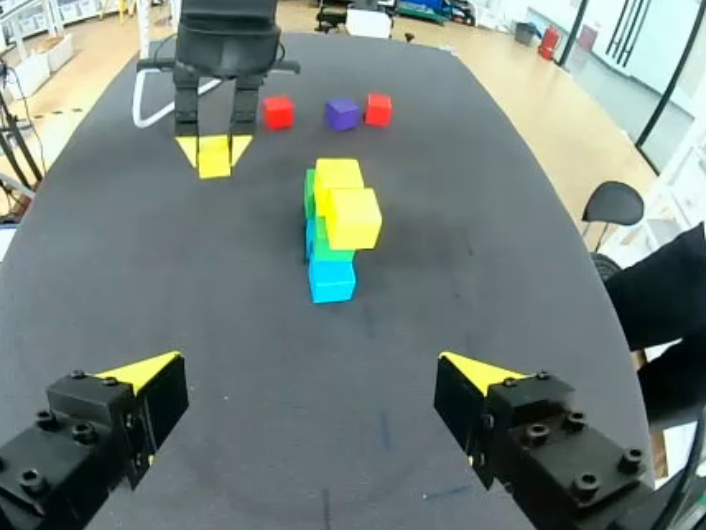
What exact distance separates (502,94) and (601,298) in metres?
2.489

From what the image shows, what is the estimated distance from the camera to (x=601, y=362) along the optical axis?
0.277 m

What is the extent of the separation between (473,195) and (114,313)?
0.382 m

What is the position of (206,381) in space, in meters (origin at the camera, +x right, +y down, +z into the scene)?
(-0.103, 0.085, 0.225)

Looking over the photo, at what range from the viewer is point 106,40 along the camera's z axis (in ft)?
7.004

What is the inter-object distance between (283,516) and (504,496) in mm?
160

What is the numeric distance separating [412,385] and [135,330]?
0.715 feet

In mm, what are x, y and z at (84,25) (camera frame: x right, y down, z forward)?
(-3115, -2778, 2415)

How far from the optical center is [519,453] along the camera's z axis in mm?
62

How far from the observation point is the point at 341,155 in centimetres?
38.2

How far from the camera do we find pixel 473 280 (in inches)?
12.23

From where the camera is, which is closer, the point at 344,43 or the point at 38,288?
the point at 38,288

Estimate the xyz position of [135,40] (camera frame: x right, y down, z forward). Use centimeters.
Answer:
(-185.9, -193.2, 210.9)

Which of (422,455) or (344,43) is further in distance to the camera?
(344,43)

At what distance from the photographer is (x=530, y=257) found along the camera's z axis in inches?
13.29

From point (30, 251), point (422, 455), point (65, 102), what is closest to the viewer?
point (422, 455)

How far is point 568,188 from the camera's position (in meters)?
1.720

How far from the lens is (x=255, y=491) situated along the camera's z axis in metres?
0.189

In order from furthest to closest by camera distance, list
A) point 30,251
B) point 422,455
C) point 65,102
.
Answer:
1. point 65,102
2. point 30,251
3. point 422,455

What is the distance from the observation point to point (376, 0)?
204.2 centimetres

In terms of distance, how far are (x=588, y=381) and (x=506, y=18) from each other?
4.803 m

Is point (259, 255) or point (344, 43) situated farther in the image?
point (344, 43)

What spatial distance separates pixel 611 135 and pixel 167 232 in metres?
3.417
